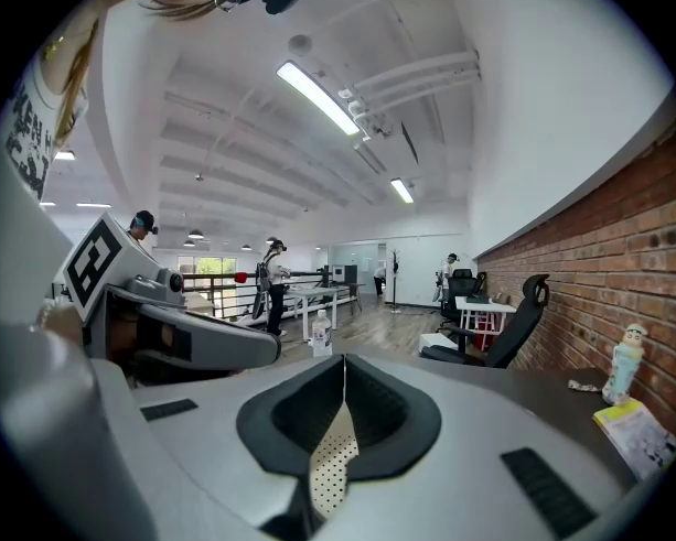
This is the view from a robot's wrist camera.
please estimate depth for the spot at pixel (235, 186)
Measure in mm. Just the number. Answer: 4346
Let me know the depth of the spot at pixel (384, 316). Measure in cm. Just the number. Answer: 391.5
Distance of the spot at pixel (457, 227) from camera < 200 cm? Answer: no
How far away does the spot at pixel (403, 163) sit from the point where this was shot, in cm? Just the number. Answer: 230.4
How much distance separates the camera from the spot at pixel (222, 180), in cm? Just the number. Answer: 366.2
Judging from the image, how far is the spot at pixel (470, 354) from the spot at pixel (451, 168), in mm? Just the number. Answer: 3344
